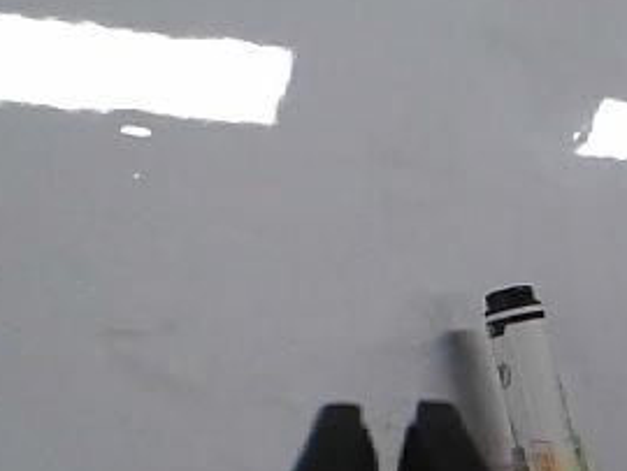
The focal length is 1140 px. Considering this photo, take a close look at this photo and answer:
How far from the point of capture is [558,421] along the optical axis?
1.027 feet

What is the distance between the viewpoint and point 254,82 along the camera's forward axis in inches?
12.83

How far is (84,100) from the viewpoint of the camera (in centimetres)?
30.2

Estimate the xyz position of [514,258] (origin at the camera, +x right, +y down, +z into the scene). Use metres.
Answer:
(0.062, 0.007, 0.353)

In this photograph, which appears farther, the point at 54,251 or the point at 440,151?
the point at 440,151

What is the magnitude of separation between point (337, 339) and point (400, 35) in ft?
0.332

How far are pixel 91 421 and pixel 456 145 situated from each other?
141 millimetres

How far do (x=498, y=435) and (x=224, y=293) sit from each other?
3.61 inches

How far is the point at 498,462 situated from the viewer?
330mm

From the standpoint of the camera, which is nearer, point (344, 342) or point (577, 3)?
point (344, 342)

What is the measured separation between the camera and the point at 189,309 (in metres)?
0.302

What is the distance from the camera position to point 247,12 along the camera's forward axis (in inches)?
13.10

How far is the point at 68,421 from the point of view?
0.281 metres

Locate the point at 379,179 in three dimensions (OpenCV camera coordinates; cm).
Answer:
(2.0, -1.7, 33.9)

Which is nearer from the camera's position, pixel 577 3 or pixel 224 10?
pixel 224 10

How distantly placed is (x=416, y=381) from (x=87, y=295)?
0.096m

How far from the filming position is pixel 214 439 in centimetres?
29.5

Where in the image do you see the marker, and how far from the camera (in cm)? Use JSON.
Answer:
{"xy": [544, 451], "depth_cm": 31.0}
